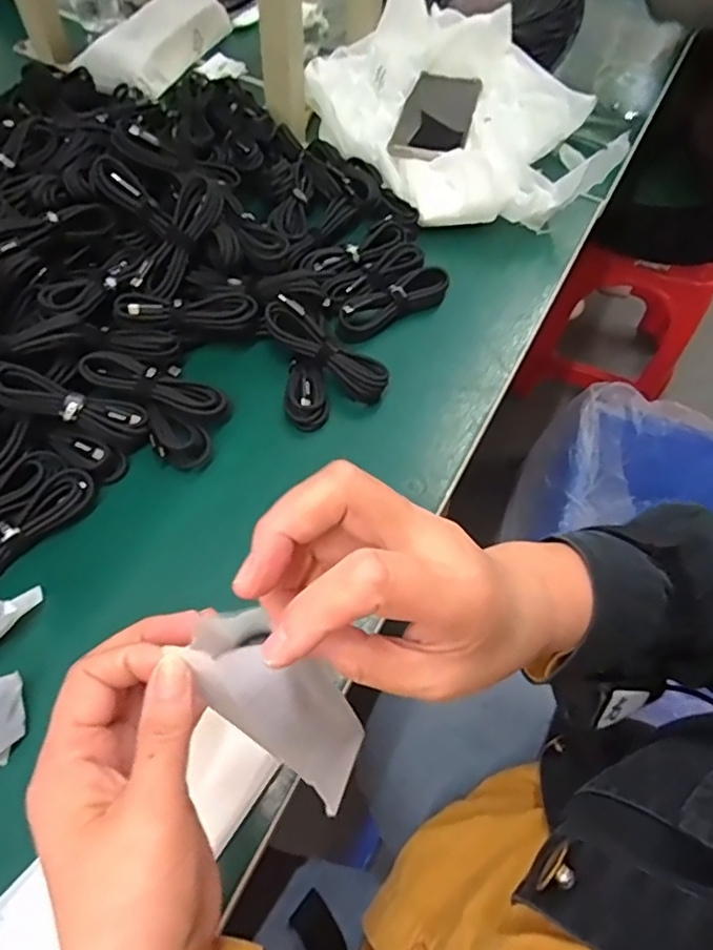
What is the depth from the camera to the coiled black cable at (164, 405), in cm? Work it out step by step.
Edge pixels: (79, 361), (222, 424)
Physical size across the view ≈ 12.1 cm
Size in pixels = sqrt((222 - 79)^2 + (424 - 361)^2) = 156 px
Focal length ≈ 590 px
Depth = focal length * physical size / size in pixels = 590 * 12.1 / 156 = 45.8 cm
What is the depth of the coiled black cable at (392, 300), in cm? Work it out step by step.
Edge pixels: (337, 328), (448, 275)
Physical size across the view ≈ 10.8 cm
Size in pixels = sqrt((448 - 337)^2 + (328 - 275)^2) = 123 px
Depth = focal length * physical size / size in pixels = 590 * 10.8 / 123 = 51.8 cm
